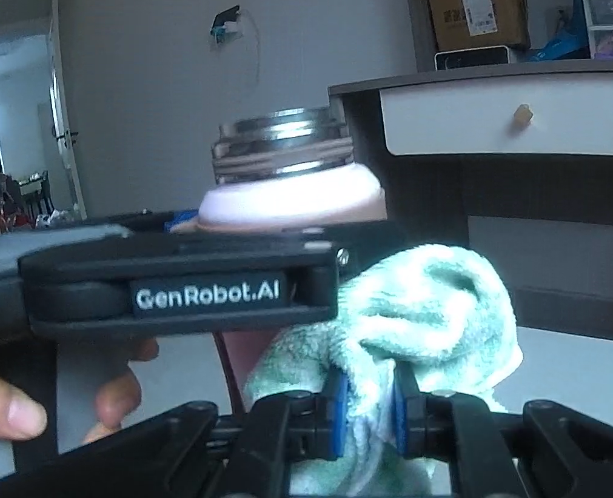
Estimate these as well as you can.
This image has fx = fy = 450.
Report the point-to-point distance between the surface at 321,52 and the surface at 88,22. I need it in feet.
About 8.8 feet.
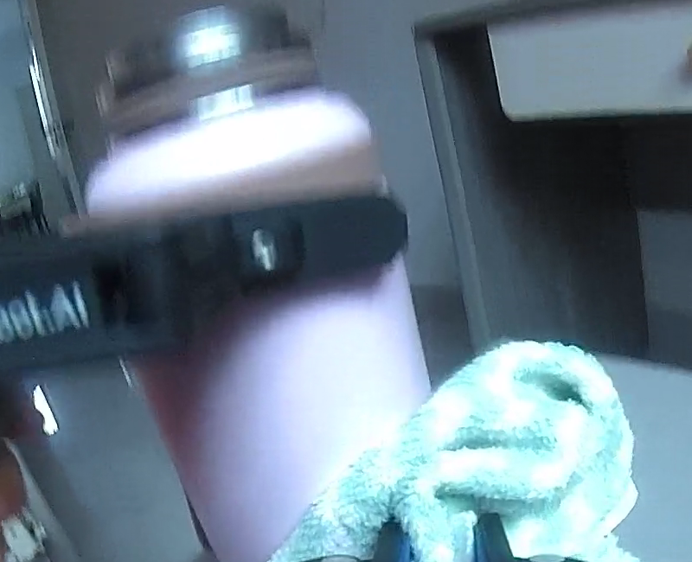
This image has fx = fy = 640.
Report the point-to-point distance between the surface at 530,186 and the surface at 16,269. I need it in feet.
About 3.5 feet.
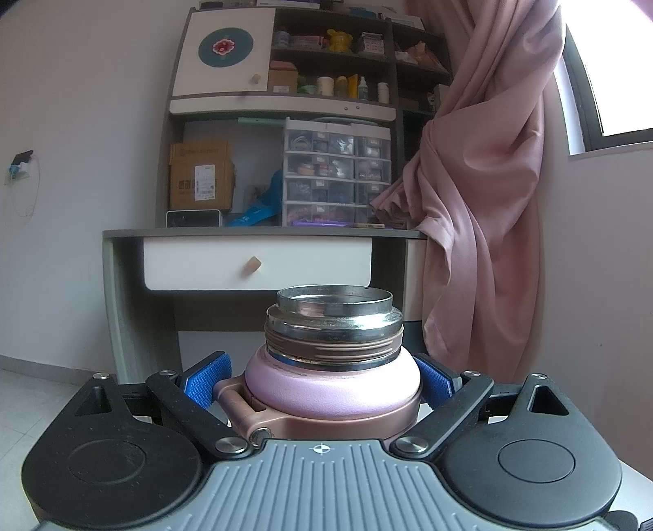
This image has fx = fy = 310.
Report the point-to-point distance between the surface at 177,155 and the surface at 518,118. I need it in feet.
About 4.0 feet.
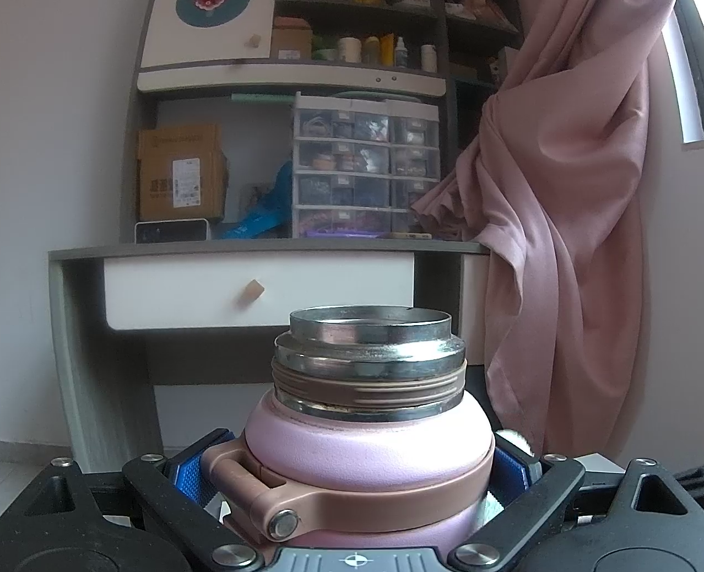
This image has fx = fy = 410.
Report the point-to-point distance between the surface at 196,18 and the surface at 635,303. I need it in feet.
About 4.7 feet.
